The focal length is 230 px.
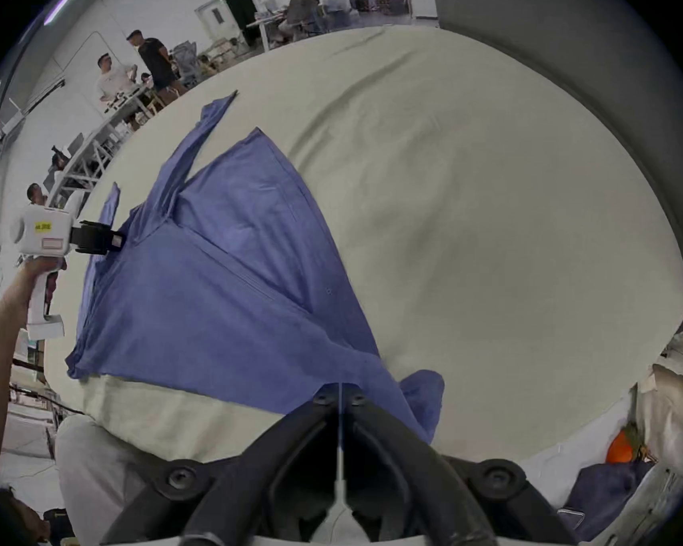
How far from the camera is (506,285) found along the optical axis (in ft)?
0.504

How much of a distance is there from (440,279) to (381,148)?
0.151 metres

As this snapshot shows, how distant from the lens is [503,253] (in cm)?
16.1

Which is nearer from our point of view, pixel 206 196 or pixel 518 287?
pixel 518 287

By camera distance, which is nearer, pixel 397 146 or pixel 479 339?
pixel 479 339

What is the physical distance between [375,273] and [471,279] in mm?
79

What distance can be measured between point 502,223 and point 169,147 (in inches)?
26.12

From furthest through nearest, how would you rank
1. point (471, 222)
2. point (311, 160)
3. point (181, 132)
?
point (181, 132) → point (311, 160) → point (471, 222)

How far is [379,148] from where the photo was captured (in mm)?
218

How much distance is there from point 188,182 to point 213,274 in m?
0.231

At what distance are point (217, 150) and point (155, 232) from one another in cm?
16.1

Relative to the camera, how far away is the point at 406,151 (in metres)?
0.210

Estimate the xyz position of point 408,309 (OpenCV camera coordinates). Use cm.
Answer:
(5.1, 2.7, 16.6)

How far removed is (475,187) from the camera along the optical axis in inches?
7.19

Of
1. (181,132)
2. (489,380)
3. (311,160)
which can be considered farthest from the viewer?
(181,132)

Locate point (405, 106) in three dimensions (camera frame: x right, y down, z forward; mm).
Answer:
(87, -226, 248)

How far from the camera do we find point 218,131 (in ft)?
1.110

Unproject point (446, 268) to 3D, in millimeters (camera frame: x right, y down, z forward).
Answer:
(83, -4, 168)

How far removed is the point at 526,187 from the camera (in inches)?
6.79

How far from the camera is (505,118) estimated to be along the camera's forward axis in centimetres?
21.2

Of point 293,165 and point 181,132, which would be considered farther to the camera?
point 181,132

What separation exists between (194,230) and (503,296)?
32.9 centimetres

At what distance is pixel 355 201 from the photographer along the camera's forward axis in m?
0.194
